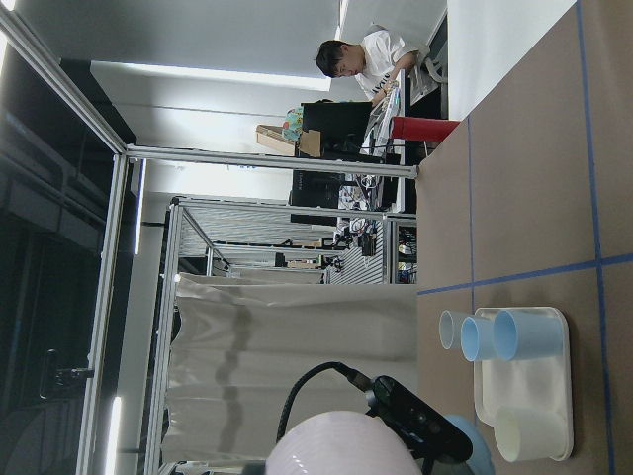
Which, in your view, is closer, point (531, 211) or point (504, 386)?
point (531, 211)

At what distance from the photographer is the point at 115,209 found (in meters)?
1.32

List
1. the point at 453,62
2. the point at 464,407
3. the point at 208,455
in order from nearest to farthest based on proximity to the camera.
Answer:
1. the point at 464,407
2. the point at 453,62
3. the point at 208,455

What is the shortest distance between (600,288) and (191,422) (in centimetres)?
165.8

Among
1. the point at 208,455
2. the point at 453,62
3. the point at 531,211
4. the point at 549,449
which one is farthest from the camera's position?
the point at 208,455

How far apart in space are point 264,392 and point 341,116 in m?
1.30

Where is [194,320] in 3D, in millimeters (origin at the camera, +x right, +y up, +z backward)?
(-510, -347, -1893)

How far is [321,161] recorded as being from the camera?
4.681 feet

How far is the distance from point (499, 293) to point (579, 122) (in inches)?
13.77

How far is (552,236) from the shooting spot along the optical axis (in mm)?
721

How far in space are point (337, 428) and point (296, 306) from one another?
1692 millimetres

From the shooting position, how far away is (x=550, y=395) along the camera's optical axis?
69.7cm

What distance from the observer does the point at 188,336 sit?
6.171 feet

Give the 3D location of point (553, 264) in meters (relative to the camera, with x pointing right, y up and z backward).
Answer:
(0.368, -0.045, -0.714)

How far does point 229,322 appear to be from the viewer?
6.254ft

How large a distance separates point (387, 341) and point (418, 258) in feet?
2.11

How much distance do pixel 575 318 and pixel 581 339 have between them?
0.106 ft

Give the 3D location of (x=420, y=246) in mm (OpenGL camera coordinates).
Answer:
(314, -33, -1392)

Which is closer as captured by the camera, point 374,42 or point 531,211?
point 531,211

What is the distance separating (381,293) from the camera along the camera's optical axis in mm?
1939

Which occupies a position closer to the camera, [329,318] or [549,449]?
[549,449]

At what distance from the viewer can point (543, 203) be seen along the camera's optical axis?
2.464ft

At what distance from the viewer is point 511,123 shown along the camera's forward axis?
2.863 ft
